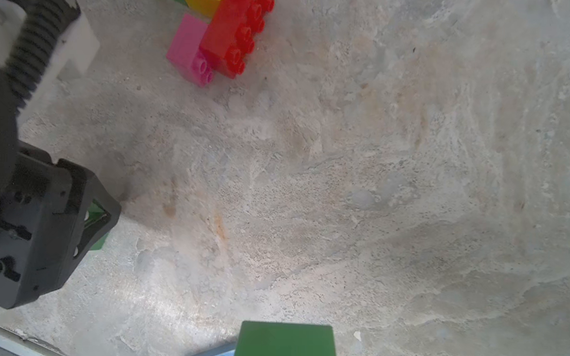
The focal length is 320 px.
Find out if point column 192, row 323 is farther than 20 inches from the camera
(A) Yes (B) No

B

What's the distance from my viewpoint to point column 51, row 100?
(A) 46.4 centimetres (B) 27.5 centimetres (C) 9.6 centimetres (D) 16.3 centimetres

B

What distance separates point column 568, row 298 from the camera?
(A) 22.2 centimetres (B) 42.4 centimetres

A

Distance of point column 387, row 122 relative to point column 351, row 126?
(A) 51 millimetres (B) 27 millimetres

B

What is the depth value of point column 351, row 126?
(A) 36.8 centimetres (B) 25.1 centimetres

B

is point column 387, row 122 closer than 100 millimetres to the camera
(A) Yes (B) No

B

